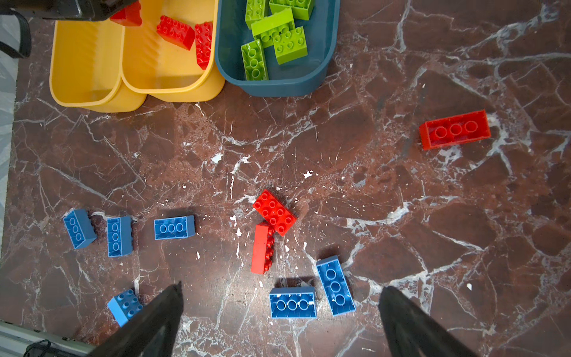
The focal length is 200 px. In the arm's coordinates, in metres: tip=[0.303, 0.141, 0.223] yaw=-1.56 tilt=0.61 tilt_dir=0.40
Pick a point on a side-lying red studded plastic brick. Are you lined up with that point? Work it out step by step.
Side-lying red studded plastic brick: at (262, 253)
Where the gripper would land if lowered vertically: (312, 228)
Offset right in the picture: about -0.068 m
Offset up in the picture: about -0.030 m
Picture right, in the arm's axes = (cos(yaw), sin(yaw)) = (cos(-1.56), sin(-1.56)) = (0.011, -1.000)
Picture up, in the arm's axes = (-sin(yaw), cos(yaw)) = (1.000, 0.011)
Move = offset right * picture right + offset up * picture up = -0.068 * (0.011, -1.000) + (-0.030) * (1.000, 0.011) = (-0.031, 0.068) m
Target = tip + move = (0.303, 0.141) + (-0.031, 0.068) = (0.272, 0.209) m
Distance to move = sqrt((-0.031)^2 + 0.068^2) = 0.075 m
Lined up (within 0.02 m)? 0.075 >= 0.02, so no
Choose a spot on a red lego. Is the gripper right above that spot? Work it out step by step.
Red lego: at (467, 128)
Where the gripper would land if lowered vertically: (312, 228)
Offset right in the picture: about 0.192 m
Offset up in the picture: about 0.123 m
Picture right, in the arm's axes = (cos(yaw), sin(yaw)) = (cos(-1.56), sin(-1.56)) = (0.011, -1.000)
Picture up, in the arm's axes = (-sin(yaw), cos(yaw)) = (1.000, 0.011)
Move = offset right * picture right + offset up * picture up = 0.192 * (0.011, -1.000) + 0.123 * (1.000, 0.011) = (0.125, -0.191) m
Target = tip + move = (0.303, 0.141) + (0.125, -0.191) = (0.428, -0.050) m
Distance to move = sqrt(0.125^2 + (-0.191)^2) = 0.228 m
Lined up (within 0.02 m)? 0.228 >= 0.02, so no
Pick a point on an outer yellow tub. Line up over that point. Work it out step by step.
Outer yellow tub: at (163, 72)
Where the gripper would land if lowered vertically: (312, 228)
Offset right in the picture: about -0.267 m
Offset up in the picture: about 0.262 m
Picture right, in the arm's axes = (cos(yaw), sin(yaw)) = (cos(-1.56), sin(-1.56)) = (0.011, -1.000)
Picture up, in the arm's axes = (-sin(yaw), cos(yaw)) = (1.000, 0.011)
Move = offset right * picture right + offset up * picture up = -0.267 * (0.011, -1.000) + 0.262 * (1.000, 0.011) = (0.259, 0.270) m
Target = tip + move = (0.303, 0.141) + (0.259, 0.270) = (0.562, 0.411) m
Distance to move = sqrt(0.259^2 + 0.270^2) = 0.374 m
Already lined up (within 0.02 m)? 0.374 >= 0.02, so no
